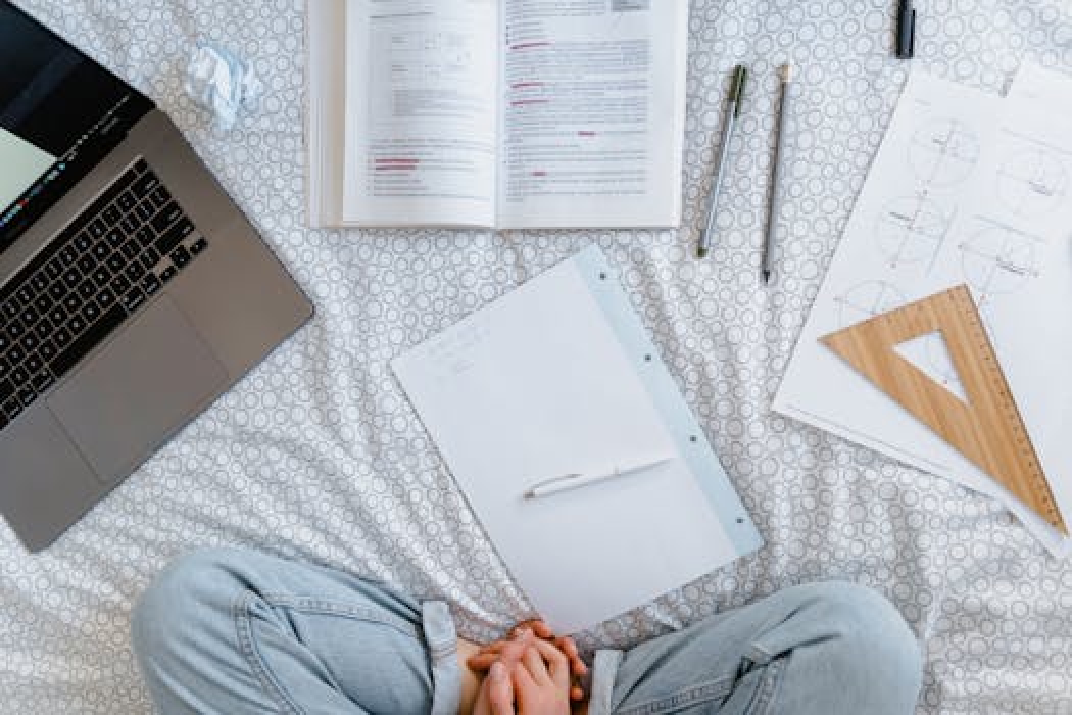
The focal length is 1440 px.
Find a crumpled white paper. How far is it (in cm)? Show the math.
Position in the image: (221, 84)
Opposite edges: (197, 50), (241, 109)
Apparent span = √((241 − 197)² + (109 − 50)²) = 74 px
Real span ≈ 6.7 cm
Distance = focal length × real span / apparent span = 1440 × 6.7 / 74 = 130.4 cm
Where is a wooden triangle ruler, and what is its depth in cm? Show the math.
Position in the image: (942, 407)
Opposite edges: (885, 313), (1066, 534)
Apparent span = √((1066 − 885)² + (534 − 313)²) = 286 px
Real span ≈ 24.9 cm
Distance = focal length × real span / apparent span = 1440 × 24.9 / 286 = 125.4 cm
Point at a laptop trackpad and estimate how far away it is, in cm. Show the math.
Position in the image: (137, 391)
Opposite edges: (82, 452), (195, 329)
Apparent span = √((195 − 82)² + (452 − 329)²) = 167 px
Real span ≈ 15.2 cm
Distance = focal length × real span / apparent span = 1440 × 15.2 / 167 = 131.1 cm
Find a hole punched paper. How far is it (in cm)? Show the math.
Position in the image: (576, 423)
Opposite edges: (486, 309), (670, 587)
Apparent span = √((670 − 486)² + (587 − 309)²) = 333 px
Real span ≈ 30.0 cm
Distance = focal length × real span / apparent span = 1440 × 30.0 / 333 = 129.7 cm
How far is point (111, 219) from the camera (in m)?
1.31
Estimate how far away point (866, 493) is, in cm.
127.0
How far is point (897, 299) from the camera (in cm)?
126.9
